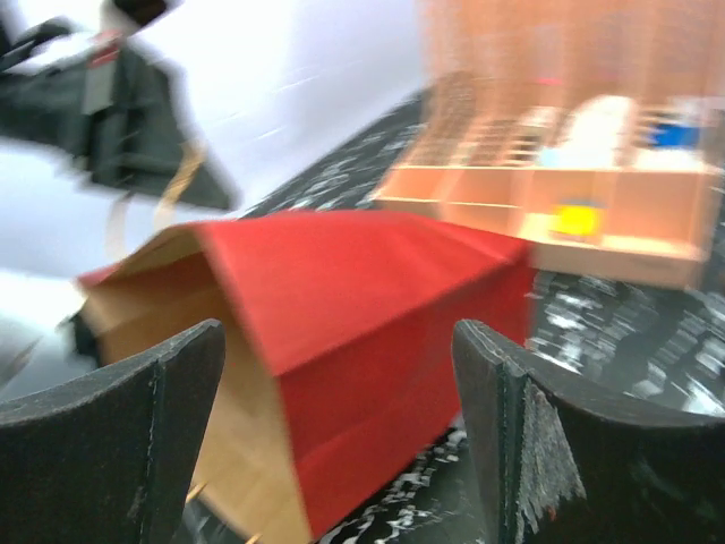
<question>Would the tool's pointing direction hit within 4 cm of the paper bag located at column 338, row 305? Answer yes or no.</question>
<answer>No</answer>
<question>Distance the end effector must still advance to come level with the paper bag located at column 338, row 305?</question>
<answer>Roughly 0.067 m</answer>
